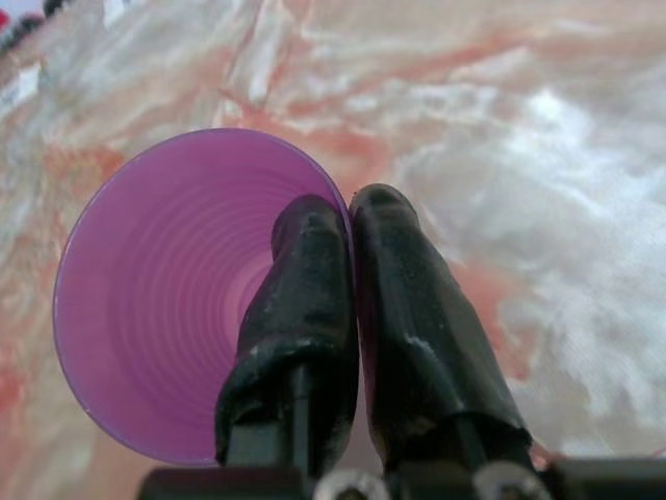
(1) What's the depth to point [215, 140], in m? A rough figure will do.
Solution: 0.11m
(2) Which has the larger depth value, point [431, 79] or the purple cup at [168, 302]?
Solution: Point [431, 79]
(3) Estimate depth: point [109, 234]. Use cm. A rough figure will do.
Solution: 11cm
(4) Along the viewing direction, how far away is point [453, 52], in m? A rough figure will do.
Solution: 0.23m
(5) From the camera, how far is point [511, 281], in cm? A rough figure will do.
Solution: 15cm
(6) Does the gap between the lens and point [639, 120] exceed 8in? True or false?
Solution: False
